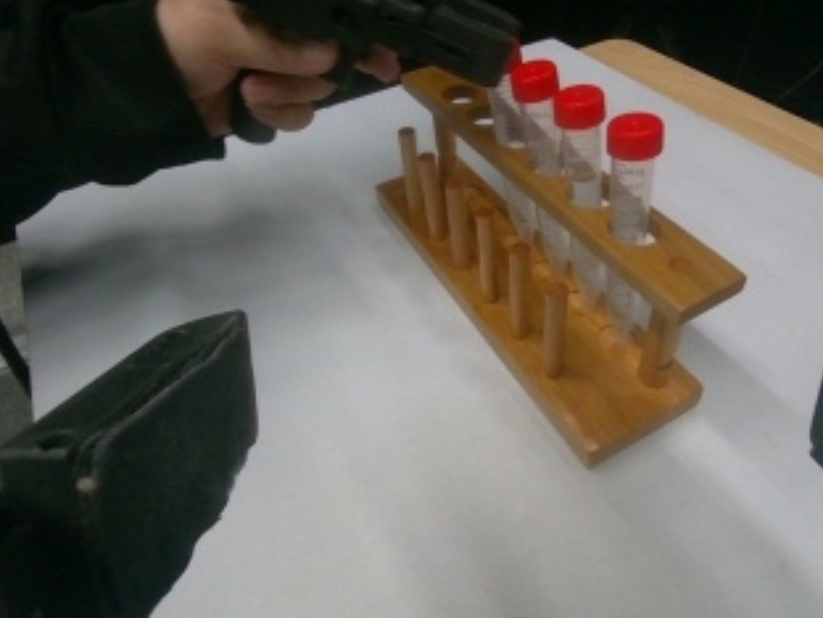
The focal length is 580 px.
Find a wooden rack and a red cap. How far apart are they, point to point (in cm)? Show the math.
Wooden rack: pixel (608, 384), depth ≈ 27.3 cm
Red cap: pixel (637, 130), depth ≈ 20.9 cm
Offset across the image ≈ 10.2 cm
Depth offset = 27.3 - 20.9 = 6.4 cm
Straight-line distance = sqrt(offset across the image^2 + depth offset^2) = sqrt(10.2^2 + 6.4^2) = 12.0 cm
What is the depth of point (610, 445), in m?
0.252
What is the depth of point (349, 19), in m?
0.230
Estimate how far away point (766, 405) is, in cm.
27.8
